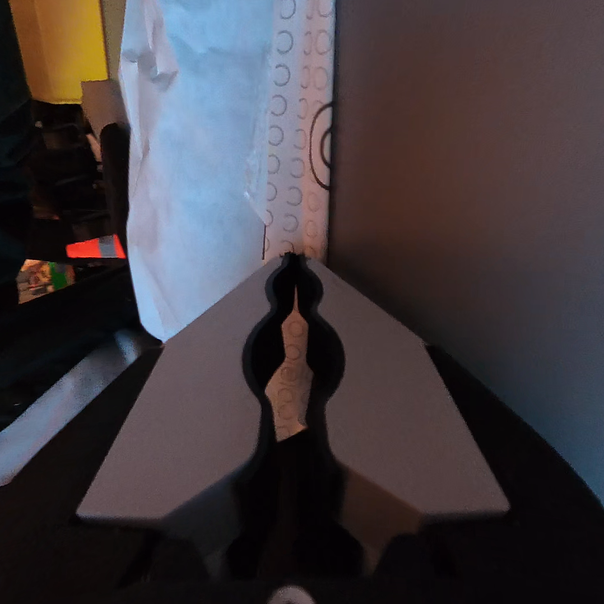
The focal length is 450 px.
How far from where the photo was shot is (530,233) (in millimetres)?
88

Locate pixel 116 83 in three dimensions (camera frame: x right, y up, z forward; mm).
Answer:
(-161, 189, 389)

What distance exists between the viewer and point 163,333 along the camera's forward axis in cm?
18.8

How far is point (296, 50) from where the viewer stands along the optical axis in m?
0.133

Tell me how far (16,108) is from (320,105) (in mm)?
268

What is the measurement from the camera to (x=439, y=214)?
0.106 meters

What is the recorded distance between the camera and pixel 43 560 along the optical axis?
5.9 cm

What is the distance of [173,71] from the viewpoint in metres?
0.145

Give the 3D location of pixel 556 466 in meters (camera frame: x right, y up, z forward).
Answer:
(0.040, -0.026, 0.071)

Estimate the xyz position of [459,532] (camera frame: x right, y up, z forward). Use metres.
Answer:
(0.022, -0.032, 0.062)

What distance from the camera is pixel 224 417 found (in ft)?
0.261

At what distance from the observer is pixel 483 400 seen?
8.3 centimetres

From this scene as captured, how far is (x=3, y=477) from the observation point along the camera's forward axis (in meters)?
0.315
